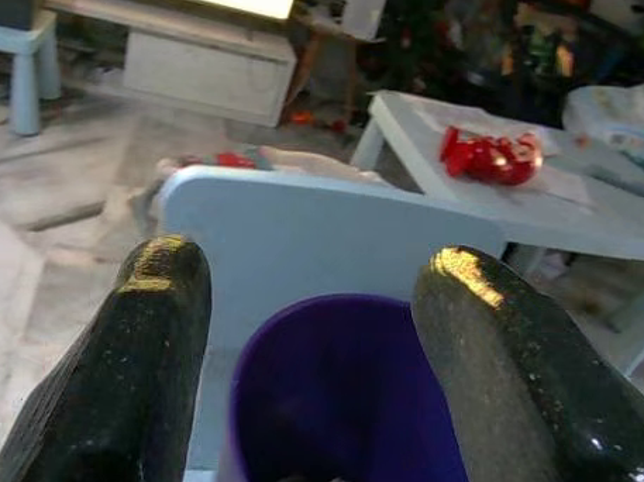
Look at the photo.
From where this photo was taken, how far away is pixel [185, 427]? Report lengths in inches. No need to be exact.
3 inches
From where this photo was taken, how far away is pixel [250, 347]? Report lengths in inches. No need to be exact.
16 inches
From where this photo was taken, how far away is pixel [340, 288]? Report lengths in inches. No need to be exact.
22 inches
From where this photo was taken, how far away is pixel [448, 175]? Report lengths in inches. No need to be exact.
42 inches
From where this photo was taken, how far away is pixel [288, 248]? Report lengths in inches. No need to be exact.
21 inches
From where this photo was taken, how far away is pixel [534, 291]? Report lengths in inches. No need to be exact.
3 inches
